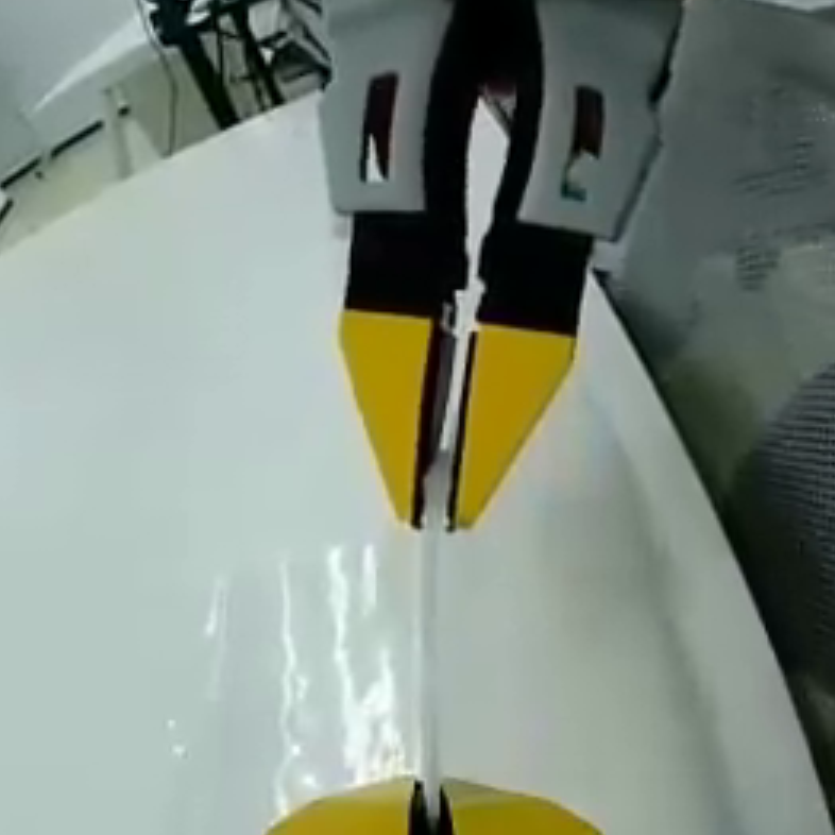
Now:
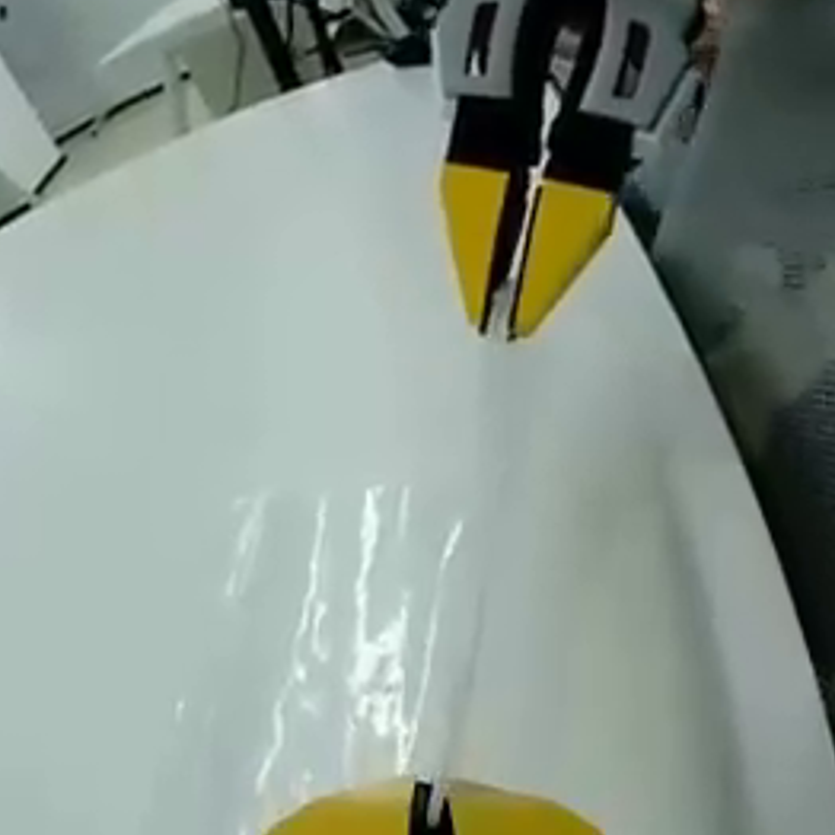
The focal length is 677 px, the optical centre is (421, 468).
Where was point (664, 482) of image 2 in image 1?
[633, 525]
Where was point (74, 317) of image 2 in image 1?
[29, 381]
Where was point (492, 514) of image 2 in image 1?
[462, 571]
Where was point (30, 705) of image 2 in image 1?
[24, 789]
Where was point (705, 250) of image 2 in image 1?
[659, 276]
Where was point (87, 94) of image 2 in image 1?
[29, 135]
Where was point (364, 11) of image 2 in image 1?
[300, 34]
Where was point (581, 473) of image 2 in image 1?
[548, 521]
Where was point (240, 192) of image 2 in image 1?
[184, 240]
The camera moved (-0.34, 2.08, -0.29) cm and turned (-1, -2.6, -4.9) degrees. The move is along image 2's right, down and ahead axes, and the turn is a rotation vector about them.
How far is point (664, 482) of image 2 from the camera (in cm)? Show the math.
Match in image 1: (633, 525)
Lens distortion: too large to triangulate
Estimated depth ≈ 26.9 cm
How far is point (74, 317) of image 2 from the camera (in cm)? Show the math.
Match in image 1: (29, 381)
Lens distortion: too large to triangulate
Estimated depth ≈ 53.4 cm
